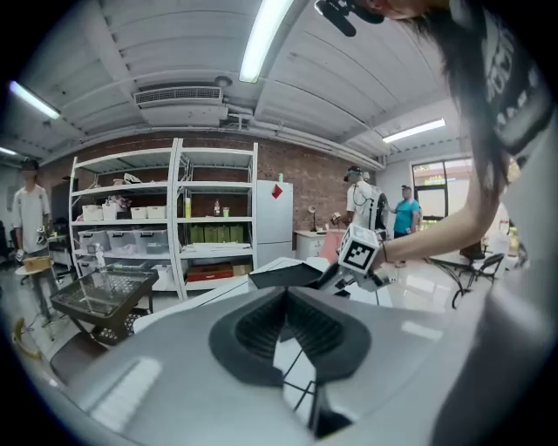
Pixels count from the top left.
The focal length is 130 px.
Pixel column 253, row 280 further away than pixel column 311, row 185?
no

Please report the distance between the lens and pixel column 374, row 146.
276 centimetres

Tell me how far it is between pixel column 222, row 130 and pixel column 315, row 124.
176 centimetres

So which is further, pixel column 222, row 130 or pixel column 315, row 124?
pixel column 315, row 124

